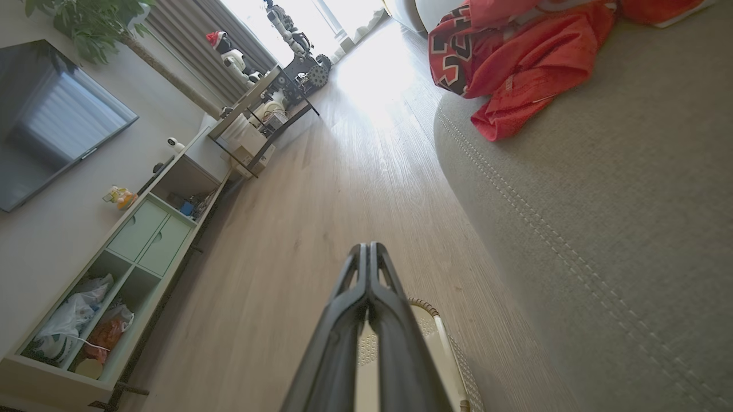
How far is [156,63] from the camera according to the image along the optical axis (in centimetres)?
266.3

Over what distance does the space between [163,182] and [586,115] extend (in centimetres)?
265.7

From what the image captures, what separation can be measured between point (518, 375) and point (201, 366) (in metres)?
1.134

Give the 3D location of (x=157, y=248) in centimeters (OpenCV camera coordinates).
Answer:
(-118.0, 23.9, 161.3)

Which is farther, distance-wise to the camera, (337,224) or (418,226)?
(337,224)

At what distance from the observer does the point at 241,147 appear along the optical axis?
2.333 meters

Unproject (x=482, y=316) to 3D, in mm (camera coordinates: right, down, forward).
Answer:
(222, 209, 538)

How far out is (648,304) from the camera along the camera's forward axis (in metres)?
0.144

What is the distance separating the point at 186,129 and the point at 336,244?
257.6 centimetres

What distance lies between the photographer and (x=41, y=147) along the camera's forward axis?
5.538ft

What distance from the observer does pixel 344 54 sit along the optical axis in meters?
3.617

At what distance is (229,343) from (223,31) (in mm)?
3592

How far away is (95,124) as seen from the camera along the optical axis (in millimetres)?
2045

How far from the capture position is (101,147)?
2.027 meters

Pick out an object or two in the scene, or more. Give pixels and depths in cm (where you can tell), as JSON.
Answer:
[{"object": "wall screen", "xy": [52, 121], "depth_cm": 182.3}, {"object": "side table", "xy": [269, 97]}]

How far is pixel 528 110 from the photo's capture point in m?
0.249

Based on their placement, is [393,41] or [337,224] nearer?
[337,224]

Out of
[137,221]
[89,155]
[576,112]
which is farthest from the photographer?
[89,155]
